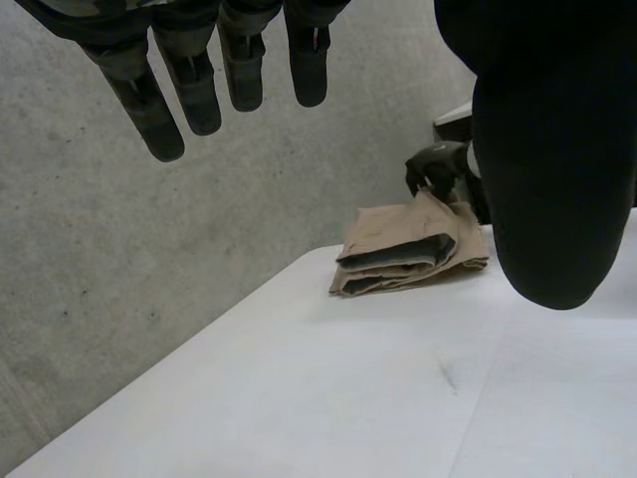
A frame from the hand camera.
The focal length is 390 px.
the tan garment at (403, 254) depth from viewpoint: 23.0 in
point (278, 38) z distance from camera: 39.1 in
point (80, 248) z-depth: 23.9 in
depth of point (303, 150): 40.4 in
